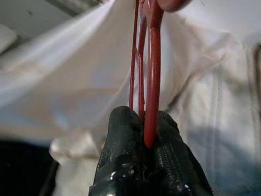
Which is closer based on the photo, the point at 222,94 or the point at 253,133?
the point at 253,133

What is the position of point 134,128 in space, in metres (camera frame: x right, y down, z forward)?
(0.001, 0.011, 0.070)

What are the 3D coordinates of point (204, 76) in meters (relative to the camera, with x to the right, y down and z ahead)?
(0.099, -0.029, 0.262)

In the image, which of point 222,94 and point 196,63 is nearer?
point 222,94

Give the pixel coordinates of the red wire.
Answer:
[150, 80]

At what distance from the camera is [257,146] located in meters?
0.160

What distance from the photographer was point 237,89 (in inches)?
8.16

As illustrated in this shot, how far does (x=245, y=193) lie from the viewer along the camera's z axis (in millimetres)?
151

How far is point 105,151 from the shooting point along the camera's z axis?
0.214ft

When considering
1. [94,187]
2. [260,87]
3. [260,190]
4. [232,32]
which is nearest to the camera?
[94,187]

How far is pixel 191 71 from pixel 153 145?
0.796ft

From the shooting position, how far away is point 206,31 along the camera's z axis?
0.324m

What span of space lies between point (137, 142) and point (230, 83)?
194 mm

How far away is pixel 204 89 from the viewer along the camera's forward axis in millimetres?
247

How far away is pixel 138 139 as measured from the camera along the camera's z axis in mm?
66

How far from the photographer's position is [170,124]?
0.251 feet

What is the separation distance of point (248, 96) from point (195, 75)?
0.095m

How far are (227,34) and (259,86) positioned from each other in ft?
0.380
